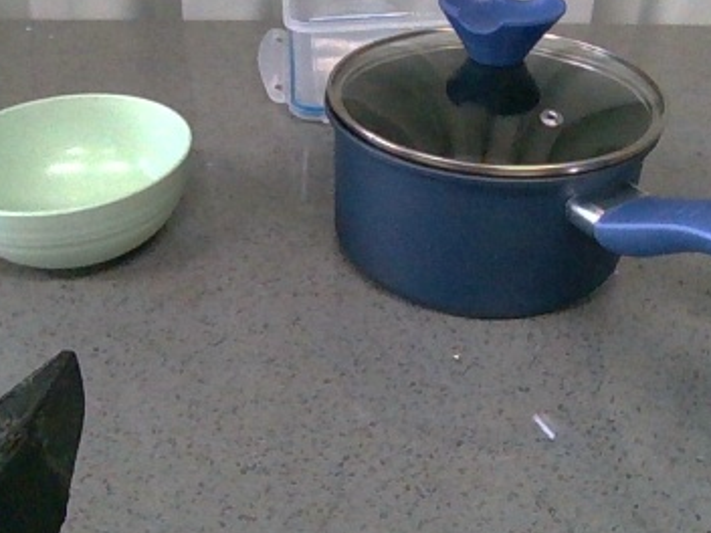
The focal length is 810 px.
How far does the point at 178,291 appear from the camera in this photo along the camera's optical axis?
41.5cm

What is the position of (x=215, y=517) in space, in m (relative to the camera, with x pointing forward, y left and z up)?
(0.308, 0.053, -0.093)

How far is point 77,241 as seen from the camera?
392mm

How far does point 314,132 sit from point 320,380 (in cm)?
24.5

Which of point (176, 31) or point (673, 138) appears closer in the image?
point (673, 138)

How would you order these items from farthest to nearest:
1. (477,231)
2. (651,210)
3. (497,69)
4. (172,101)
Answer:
(172,101)
(497,69)
(477,231)
(651,210)

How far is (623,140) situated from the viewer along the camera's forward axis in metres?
0.369

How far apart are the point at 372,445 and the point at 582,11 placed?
55.7 centimetres

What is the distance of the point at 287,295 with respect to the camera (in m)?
0.415

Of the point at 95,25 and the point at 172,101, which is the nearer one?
the point at 172,101

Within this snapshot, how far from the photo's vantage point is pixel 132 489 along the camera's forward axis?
1.041 ft

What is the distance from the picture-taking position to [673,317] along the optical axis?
1.333 ft

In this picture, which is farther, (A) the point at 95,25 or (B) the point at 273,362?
(A) the point at 95,25

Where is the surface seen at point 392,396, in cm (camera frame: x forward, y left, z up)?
(35.9, -1.6, -5.6)

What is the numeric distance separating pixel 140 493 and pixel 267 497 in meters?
0.049

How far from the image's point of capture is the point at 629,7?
2.483 feet

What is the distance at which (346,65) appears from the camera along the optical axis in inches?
16.88

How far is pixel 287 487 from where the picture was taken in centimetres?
32.0

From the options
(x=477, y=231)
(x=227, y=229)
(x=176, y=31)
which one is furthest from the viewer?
(x=176, y=31)

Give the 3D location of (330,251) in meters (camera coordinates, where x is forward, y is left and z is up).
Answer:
(0.447, 0.014, 0.009)

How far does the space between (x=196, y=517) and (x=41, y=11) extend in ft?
1.994

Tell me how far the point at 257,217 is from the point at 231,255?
0.129 feet
